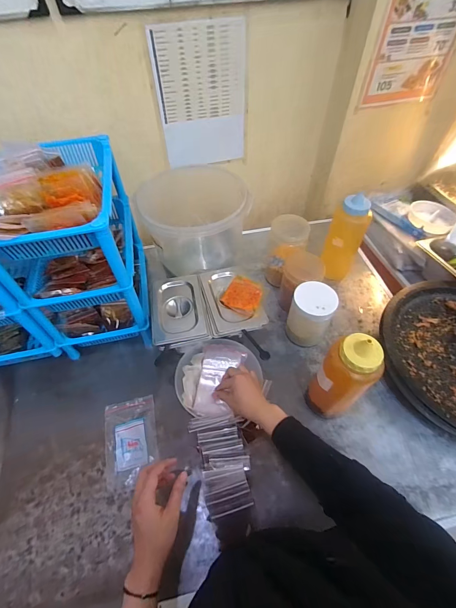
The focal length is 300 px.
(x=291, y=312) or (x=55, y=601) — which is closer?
(x=55, y=601)

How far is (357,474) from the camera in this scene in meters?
0.401

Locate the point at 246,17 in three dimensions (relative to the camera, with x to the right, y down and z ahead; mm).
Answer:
(37, -584, 610)

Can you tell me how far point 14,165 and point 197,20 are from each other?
0.460 metres

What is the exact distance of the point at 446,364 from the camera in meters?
0.621

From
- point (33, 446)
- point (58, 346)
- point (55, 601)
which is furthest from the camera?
point (58, 346)

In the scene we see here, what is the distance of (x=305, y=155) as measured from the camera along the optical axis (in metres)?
0.907

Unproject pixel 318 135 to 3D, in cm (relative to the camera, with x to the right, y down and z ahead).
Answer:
(26.0, -48.3, 85.8)

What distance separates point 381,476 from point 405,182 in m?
0.839

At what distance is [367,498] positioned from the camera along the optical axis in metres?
0.385

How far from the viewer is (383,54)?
64.4 cm

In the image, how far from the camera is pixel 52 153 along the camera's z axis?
0.544 metres

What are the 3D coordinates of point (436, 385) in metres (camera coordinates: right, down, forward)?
(0.408, 0.159, 0.586)

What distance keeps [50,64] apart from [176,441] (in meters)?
0.770

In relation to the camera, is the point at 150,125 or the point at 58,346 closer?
the point at 58,346

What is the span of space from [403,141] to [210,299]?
72.0cm

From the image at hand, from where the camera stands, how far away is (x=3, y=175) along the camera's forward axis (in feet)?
1.547

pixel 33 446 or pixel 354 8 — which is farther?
pixel 354 8

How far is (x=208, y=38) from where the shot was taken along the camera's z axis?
0.624 m

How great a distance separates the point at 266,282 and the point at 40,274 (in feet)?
1.704

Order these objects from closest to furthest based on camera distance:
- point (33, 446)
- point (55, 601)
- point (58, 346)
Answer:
point (55, 601) < point (33, 446) < point (58, 346)

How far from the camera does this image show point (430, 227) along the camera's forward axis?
2.653 ft

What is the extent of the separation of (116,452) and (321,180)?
91.2 cm
